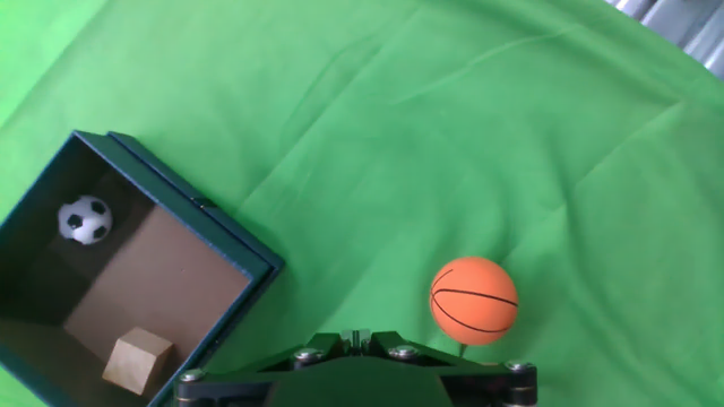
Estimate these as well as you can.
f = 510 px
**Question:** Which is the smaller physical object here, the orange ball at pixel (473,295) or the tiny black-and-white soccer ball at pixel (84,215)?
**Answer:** The tiny black-and-white soccer ball.

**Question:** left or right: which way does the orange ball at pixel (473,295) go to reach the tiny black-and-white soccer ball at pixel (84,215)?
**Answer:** Left.

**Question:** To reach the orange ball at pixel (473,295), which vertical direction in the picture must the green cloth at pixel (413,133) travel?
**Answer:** Down.

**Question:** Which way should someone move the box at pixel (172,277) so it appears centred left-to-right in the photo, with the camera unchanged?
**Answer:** Right.

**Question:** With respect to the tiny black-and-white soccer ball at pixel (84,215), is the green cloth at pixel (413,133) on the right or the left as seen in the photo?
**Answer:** Right.

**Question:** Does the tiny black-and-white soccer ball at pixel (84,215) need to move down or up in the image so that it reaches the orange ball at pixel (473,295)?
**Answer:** Down.

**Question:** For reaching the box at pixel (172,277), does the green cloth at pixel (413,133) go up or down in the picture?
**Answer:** Down.

